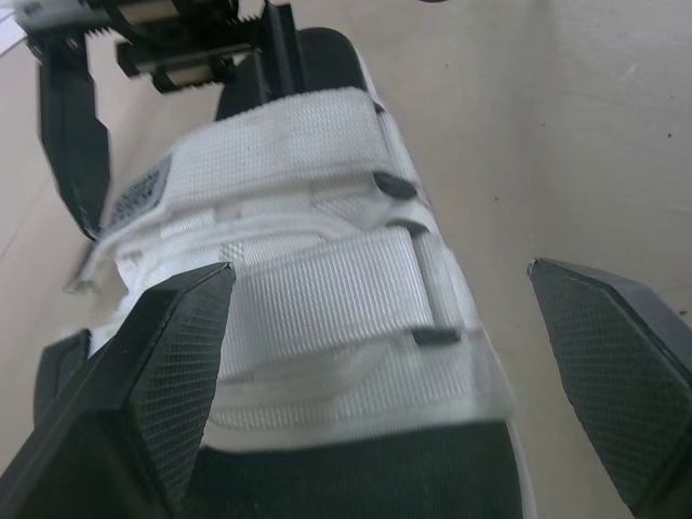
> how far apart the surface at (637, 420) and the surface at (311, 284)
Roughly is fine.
approx 7 centimetres
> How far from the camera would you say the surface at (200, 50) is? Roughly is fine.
16 centimetres or so.
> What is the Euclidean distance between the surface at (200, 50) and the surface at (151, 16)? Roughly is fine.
Straight line: 2 centimetres.
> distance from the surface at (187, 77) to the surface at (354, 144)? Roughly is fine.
The distance is about 10 centimetres.
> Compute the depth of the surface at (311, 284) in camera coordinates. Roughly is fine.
That's 10 centimetres.
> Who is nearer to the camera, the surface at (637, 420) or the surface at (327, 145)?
That's the surface at (637, 420).
